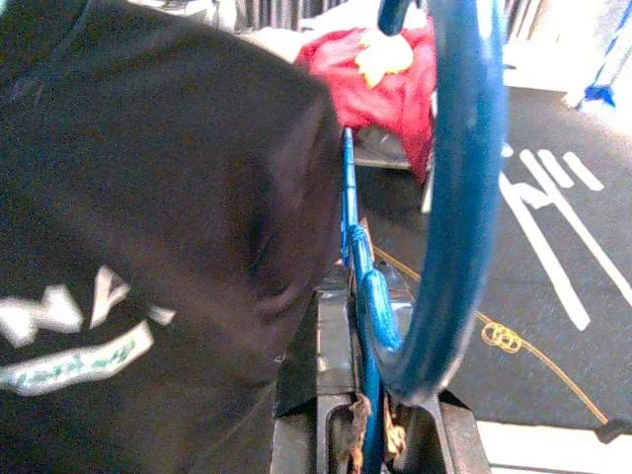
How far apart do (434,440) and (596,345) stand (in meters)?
1.254

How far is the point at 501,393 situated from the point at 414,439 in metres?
1.026

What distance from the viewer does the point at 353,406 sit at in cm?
6.4

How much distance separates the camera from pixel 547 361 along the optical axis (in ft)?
3.307

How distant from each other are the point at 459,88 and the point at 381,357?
0.155ft

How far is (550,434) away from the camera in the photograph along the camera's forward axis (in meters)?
0.869

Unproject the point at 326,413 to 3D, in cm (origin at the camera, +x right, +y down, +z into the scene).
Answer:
(0.1, 2.8, 6.1)

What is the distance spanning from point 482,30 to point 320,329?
5.9 centimetres

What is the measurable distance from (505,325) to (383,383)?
1.169 metres

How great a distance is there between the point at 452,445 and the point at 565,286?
1377 mm

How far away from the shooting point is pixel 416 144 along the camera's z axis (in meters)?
1.142

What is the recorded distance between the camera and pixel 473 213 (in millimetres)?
67

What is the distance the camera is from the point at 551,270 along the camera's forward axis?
1.275 meters

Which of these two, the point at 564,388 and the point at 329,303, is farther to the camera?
the point at 564,388

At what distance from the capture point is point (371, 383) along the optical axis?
0.066 meters

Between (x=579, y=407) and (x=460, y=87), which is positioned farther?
(x=579, y=407)

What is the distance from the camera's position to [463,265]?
2.66 inches

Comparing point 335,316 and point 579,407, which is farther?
point 579,407

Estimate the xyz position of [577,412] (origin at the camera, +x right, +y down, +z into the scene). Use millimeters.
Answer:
(592, 412, 908)

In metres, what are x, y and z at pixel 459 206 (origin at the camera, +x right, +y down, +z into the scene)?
(0.024, -0.004, 0.068)

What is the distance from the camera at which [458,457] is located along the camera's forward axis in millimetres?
62
